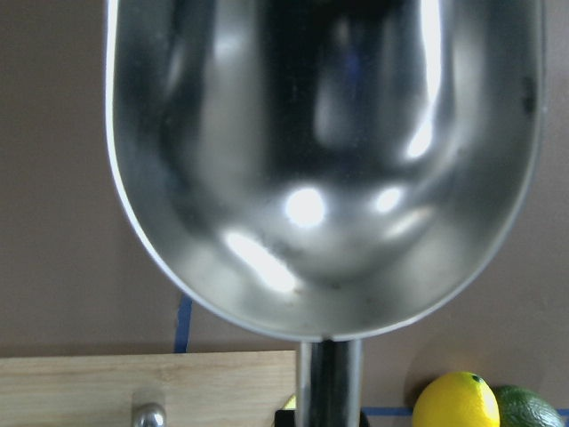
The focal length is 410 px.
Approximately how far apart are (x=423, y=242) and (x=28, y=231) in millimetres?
261

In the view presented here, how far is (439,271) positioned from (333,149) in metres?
0.048

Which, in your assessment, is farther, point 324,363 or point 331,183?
point 331,183

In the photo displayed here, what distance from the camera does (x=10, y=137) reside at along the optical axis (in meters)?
0.251

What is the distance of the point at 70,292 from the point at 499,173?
0.932 feet

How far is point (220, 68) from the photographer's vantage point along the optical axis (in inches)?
4.73

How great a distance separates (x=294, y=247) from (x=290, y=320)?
25 mm

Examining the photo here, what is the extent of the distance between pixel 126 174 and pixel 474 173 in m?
0.101

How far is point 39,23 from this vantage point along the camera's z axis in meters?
0.231

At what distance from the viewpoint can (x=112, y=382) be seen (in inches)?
12.15

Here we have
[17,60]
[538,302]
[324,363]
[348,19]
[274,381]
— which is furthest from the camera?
[538,302]

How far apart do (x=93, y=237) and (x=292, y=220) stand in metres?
0.206

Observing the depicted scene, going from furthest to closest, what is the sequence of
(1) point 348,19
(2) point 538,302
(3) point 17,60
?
(2) point 538,302 > (3) point 17,60 > (1) point 348,19

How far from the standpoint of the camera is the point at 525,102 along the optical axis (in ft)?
0.406

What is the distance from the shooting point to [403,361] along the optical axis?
36.2cm

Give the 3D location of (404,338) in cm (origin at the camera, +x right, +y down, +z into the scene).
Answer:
(10.2, 10.8, 35.2)

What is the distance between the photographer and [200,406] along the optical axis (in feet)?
1.075

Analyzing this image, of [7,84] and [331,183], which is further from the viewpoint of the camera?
[7,84]

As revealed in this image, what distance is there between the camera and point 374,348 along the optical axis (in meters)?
0.352

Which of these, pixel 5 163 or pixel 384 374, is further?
pixel 384 374

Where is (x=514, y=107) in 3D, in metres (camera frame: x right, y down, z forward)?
(0.070, -0.032, 0.125)

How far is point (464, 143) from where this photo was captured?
0.129 metres

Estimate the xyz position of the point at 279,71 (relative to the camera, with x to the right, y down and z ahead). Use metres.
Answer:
(-0.002, -0.042, 0.124)
